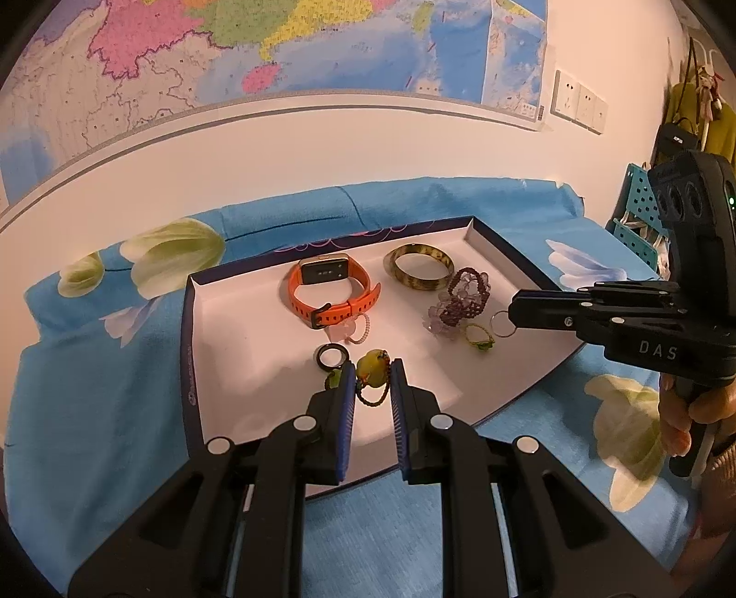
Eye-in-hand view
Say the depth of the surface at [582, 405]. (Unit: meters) The camera is 0.163 meters from the surface at [582, 405].
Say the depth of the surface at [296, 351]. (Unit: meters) The camera is 0.191 meters from the surface at [296, 351].
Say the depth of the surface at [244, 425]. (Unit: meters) The camera is 0.147 meters from the surface at [244, 425].
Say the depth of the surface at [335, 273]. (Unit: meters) The camera is 0.239 meters from the surface at [335, 273].
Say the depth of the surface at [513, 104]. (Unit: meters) The camera is 0.308 meters from the surface at [513, 104].
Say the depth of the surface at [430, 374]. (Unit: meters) The camera is 0.185 meters from the surface at [430, 374].
